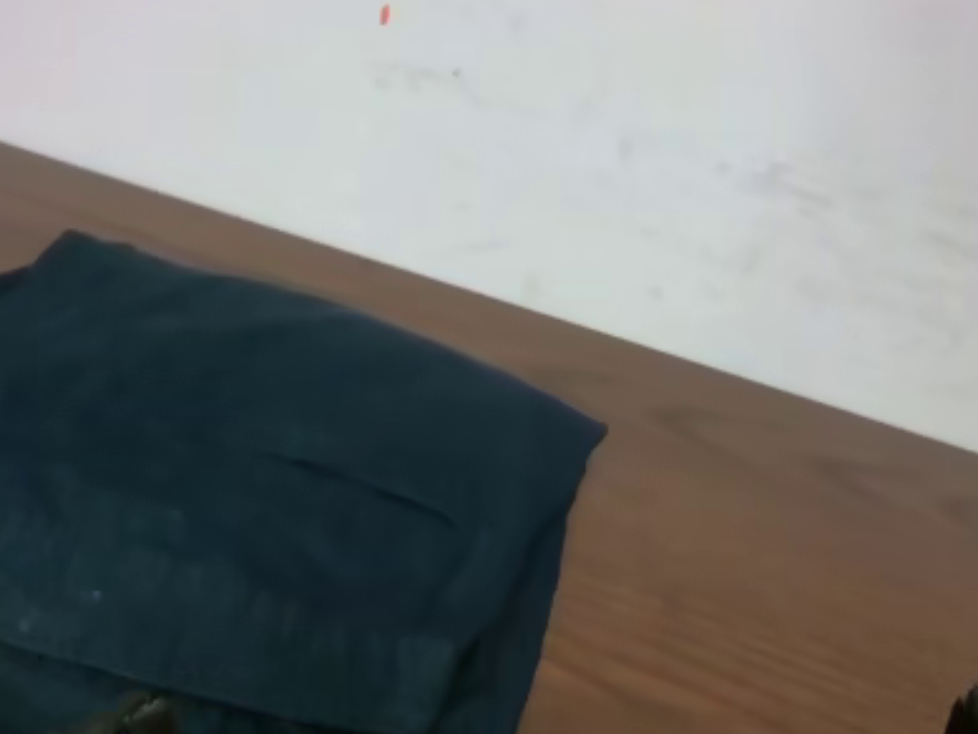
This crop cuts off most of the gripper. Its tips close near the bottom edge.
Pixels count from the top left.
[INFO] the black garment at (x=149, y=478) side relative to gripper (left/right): left
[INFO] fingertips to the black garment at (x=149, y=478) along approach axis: 176 mm
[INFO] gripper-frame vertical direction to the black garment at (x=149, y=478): down
